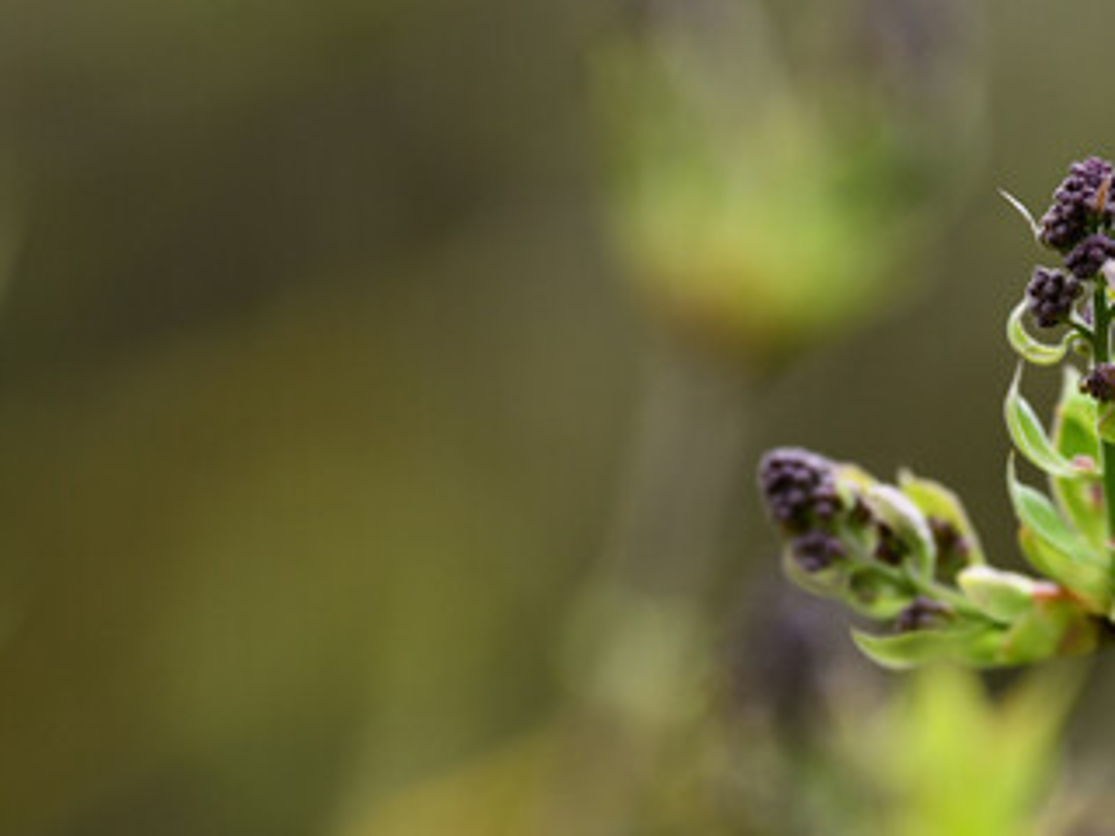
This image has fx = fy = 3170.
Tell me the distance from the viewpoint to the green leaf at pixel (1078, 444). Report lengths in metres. 0.255 m.
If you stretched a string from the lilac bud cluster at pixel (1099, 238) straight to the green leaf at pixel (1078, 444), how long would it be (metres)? 0.029 m.
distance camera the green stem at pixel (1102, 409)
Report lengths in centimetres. 23.9 cm.
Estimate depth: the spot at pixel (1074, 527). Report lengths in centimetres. 25.9 cm.
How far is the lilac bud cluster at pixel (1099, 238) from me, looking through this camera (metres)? 0.230 m.
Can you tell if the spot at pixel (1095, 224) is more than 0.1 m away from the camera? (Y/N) Y.
